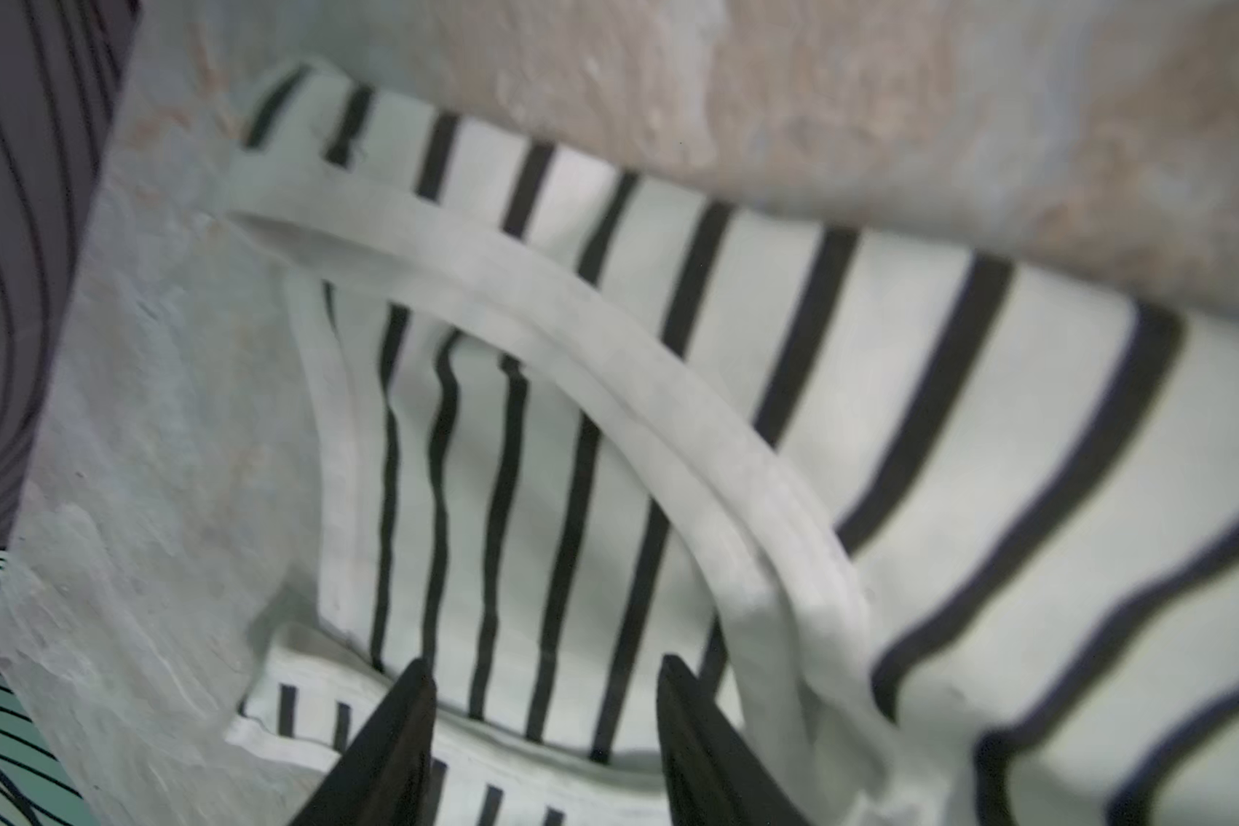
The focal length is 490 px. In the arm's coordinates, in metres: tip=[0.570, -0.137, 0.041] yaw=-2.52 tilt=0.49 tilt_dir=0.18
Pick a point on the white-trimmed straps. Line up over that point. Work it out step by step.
White-trimmed straps: at (538, 308)
Going straight down, the gripper lands at: (600, 583)
Offset right in the picture ≈ -0.011 m
Offset up in the picture ≈ 0.063 m
Picture right, in the arm's axes = (cos(yaw), sin(yaw)) = (cos(-2.52), sin(-2.52)) = (-0.813, -0.582)
Picture up, in the arm's axes = (-sin(yaw), cos(yaw)) = (0.582, -0.813)
Move = offset right × picture right + offset up × picture up = -0.011 × (-0.813, -0.582) + 0.063 × (0.582, -0.813) = (0.046, -0.045) m
New position = tip + move = (0.570, -0.137) + (0.046, -0.045) = (0.616, -0.182) m
Distance to move = √(0.046² + (-0.045)²) = 0.064 m
Lined up to begin with (within 0.02 m)? 0.064 ≥ 0.02, so no
